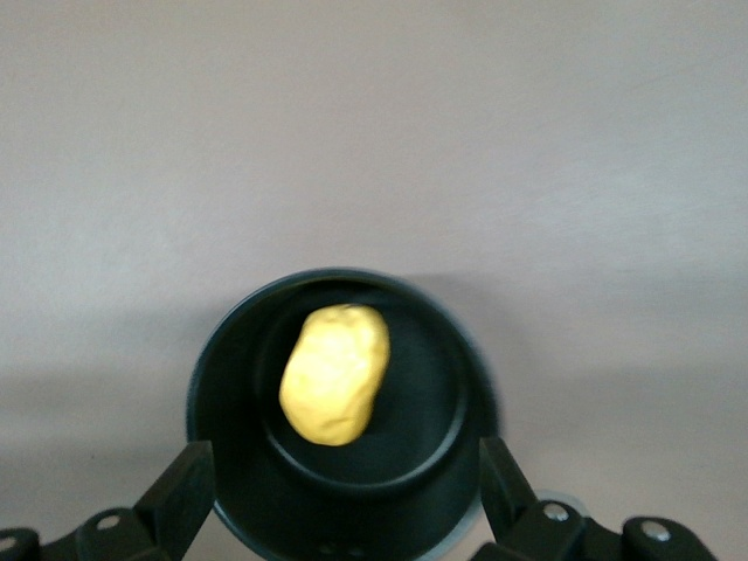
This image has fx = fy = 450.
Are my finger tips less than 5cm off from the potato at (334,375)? No.
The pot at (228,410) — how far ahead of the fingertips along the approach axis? About 0.123m.
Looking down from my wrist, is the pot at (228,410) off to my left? Yes.
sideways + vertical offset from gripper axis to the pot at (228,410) 0.083m to the left; 0.037m down.
